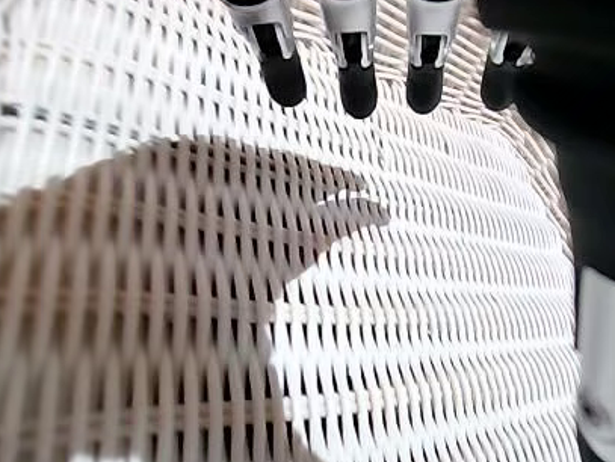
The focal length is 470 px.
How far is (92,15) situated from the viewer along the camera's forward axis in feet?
0.574

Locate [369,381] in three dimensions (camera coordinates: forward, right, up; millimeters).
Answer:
(160, 21, -52)

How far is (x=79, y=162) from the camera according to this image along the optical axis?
146 mm

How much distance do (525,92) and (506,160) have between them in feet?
0.845

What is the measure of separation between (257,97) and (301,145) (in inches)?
1.06

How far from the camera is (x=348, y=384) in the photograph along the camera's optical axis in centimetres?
15.6

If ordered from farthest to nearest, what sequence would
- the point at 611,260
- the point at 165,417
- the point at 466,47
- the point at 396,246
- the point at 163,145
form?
the point at 466,47 → the point at 396,246 → the point at 163,145 → the point at 165,417 → the point at 611,260

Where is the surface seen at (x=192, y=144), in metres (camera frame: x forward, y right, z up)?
(0.171, -0.039, 0.030)

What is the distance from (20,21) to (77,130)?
1.62 inches

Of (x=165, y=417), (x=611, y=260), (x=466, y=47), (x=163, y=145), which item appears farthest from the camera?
(x=466, y=47)

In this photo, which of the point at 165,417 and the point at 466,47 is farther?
the point at 466,47

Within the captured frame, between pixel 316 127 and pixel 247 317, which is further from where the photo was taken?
pixel 316 127

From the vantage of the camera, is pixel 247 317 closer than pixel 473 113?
Yes

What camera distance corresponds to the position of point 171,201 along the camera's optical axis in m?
0.155

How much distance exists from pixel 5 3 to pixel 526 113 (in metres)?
0.161

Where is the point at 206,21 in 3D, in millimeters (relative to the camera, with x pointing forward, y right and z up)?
(206, -41, 88)

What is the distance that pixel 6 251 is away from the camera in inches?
4.95

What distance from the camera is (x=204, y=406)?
13.0cm

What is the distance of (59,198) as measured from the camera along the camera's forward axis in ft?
0.454

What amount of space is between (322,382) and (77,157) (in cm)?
9.9

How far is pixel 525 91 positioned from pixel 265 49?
0.295 feet

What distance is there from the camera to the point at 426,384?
0.173 metres

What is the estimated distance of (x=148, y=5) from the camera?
7.56 inches
